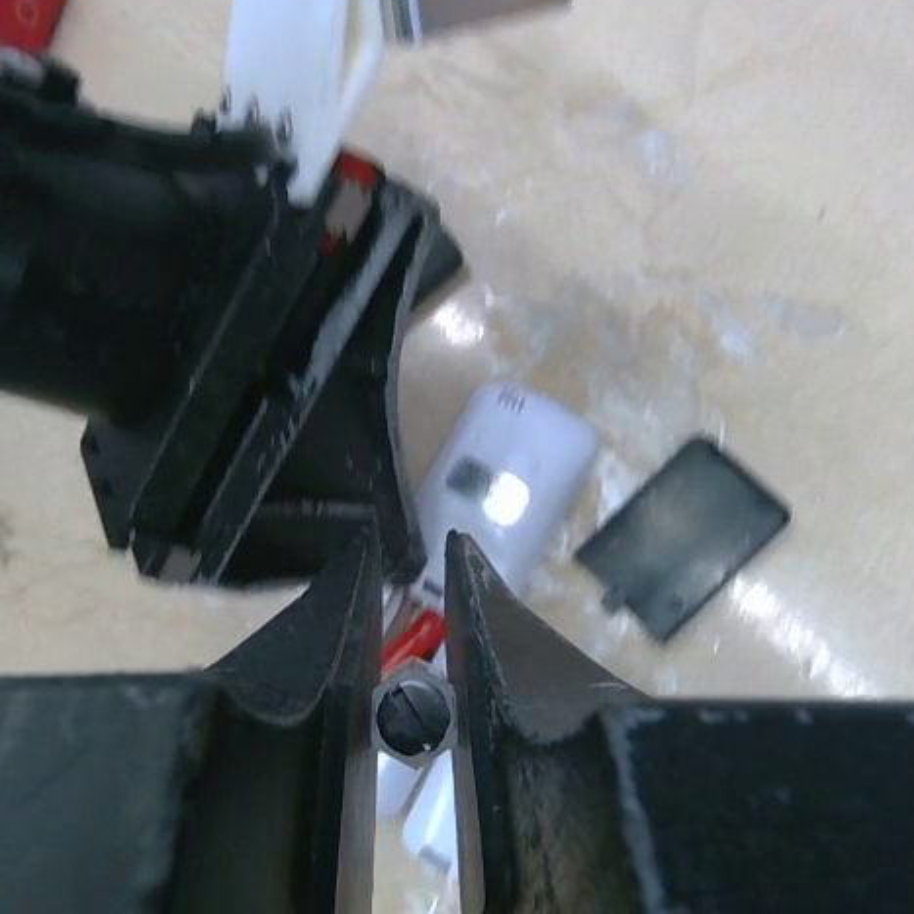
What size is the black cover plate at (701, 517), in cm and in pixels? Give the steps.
Actual size ≈ 5.9 cm
Edge pixels: (609, 609), (747, 473)
Size in pixels = sqrt((747 - 609)^2 + (609 - 473)^2) = 194 px
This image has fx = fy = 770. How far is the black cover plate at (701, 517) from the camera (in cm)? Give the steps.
Distance from the camera = focal length * actual size / size in pixels = 770 * 5.9 / 194 = 23.4 cm
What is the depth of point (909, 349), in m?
0.235
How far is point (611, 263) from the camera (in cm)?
26.3
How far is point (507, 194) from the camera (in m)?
0.277
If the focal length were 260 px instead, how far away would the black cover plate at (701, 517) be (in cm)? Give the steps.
Distance from the camera = focal length * actual size / size in pixels = 260 * 5.9 / 194 = 7.9 cm
